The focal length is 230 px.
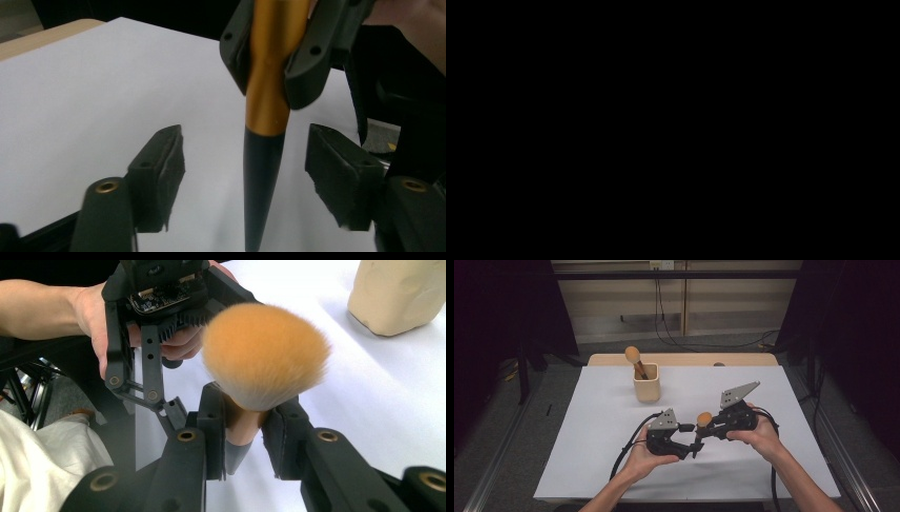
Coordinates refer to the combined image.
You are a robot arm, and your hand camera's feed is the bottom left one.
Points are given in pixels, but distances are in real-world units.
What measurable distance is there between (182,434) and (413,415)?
0.26 metres

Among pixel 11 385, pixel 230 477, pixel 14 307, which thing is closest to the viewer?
pixel 230 477

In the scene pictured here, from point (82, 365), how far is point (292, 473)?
441 millimetres

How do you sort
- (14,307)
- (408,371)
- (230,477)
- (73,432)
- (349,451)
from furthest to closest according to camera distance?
(73,432), (14,307), (408,371), (230,477), (349,451)

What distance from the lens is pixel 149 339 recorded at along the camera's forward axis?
0.459 feet

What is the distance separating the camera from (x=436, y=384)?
24.2 cm

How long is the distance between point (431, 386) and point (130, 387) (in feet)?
0.98

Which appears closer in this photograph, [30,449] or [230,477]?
[230,477]

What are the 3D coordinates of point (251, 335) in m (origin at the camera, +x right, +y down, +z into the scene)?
(0.008, -0.013, 0.060)

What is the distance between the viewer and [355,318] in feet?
1.03

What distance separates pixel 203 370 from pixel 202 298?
0.16 meters

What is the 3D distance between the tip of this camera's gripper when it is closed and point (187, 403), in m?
0.18

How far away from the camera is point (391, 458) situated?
0.21 m

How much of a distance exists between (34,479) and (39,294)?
217 millimetres

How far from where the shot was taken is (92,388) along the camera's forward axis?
0.47 metres

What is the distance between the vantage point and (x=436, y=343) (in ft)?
0.89

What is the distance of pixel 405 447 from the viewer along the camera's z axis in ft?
0.70

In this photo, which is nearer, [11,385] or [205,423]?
[205,423]

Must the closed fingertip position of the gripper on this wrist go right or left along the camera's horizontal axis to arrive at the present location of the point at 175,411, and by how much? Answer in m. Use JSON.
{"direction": "left", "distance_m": 0.035}

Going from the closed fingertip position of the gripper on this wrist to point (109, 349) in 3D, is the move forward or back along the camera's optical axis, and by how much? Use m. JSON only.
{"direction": "forward", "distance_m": 0.020}

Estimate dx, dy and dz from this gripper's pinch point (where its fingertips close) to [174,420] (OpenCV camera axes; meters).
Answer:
(-0.035, 0.013, 0.013)

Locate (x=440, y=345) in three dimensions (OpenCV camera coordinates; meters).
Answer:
(0.258, -0.047, 0.269)

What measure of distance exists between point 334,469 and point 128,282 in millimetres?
149

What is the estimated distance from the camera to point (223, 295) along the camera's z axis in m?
0.16

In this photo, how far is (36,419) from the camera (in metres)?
1.18

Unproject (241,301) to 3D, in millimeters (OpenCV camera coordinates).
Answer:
(13, -58, 157)

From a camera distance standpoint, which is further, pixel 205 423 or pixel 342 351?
pixel 342 351
